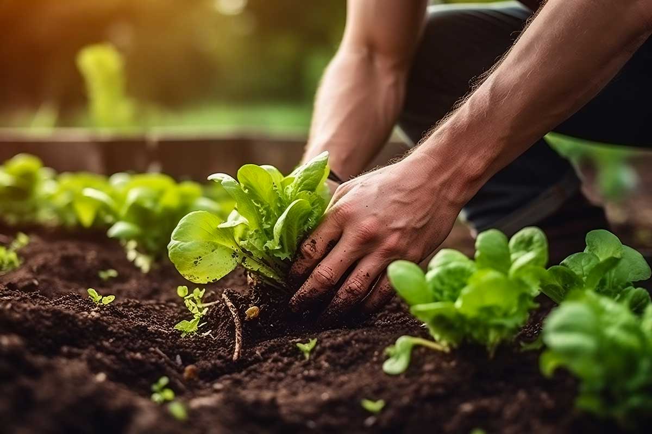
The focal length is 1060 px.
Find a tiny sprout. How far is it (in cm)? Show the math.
Position in the image: (193, 309)
Endpoints: (189, 333), (195, 287)
Apparent size = √((195 - 189)² + (333 - 287)²) = 46 px
Real size ≈ 4.1 cm
Distance from the camera = focal length × real size / apparent size = 1060 × 4.1 / 46 = 94.5 cm
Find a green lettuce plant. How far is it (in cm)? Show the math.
Position in the image: (475, 289)
Endpoints: (392, 346), (546, 260)
Apparent size = √((546 - 392)² + (346 - 260)²) = 176 px
Real size ≈ 12.6 cm
Distance from the camera = focal length × real size / apparent size = 1060 × 12.6 / 176 = 75.9 cm
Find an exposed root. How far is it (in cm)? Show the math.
Position in the image: (237, 325)
Endpoints: (225, 291), (239, 358)
Apparent size = √((239 - 225)² + (358 - 291)²) = 68 px
Real size ≈ 5.8 cm
Distance from the camera = focal length × real size / apparent size = 1060 × 5.8 / 68 = 90.4 cm
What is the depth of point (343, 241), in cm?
86.5
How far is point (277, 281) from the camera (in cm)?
91.8
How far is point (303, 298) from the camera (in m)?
0.888
